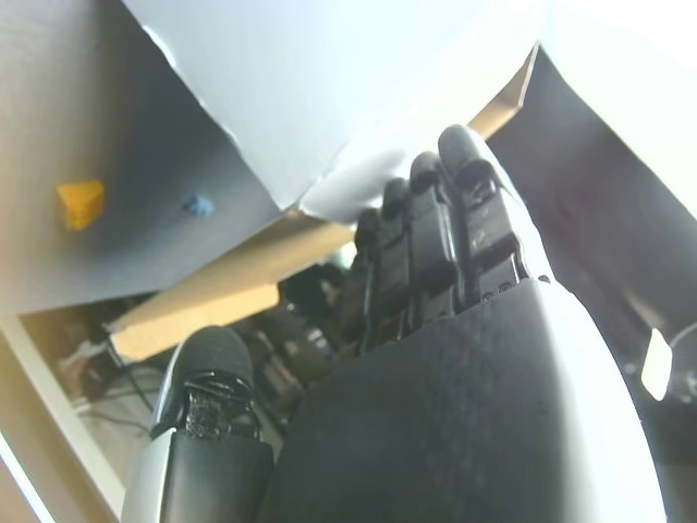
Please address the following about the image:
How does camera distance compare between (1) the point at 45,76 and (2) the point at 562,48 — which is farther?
(2) the point at 562,48

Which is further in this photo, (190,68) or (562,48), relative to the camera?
(562,48)

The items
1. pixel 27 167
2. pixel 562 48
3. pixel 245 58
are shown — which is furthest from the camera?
pixel 562 48

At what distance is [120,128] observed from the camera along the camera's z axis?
264 millimetres

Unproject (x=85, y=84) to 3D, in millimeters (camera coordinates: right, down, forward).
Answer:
(-181, -122, 221)

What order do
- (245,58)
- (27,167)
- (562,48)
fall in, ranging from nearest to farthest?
(245,58) → (27,167) → (562,48)

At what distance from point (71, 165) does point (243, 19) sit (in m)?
0.208

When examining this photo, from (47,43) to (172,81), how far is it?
0.080 m

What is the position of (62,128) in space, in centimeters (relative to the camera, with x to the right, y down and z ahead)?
(-20.7, -10.0, 23.4)

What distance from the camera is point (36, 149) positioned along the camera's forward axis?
23.4 centimetres

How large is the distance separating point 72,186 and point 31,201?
29 millimetres

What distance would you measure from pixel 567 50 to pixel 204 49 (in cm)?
40.2

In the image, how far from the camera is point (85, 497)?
47.1cm

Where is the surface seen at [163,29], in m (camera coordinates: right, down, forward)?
(-0.096, -0.114, 0.162)

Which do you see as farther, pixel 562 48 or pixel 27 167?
pixel 562 48

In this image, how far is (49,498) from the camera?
1.449ft

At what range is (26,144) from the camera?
0.227 m

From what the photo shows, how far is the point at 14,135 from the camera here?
21.7 cm

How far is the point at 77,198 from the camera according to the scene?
0.908ft

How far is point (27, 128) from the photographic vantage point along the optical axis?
21.9cm

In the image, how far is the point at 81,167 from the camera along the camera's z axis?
0.269 meters

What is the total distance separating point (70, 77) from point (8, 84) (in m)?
0.031

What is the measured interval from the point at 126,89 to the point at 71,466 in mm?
522
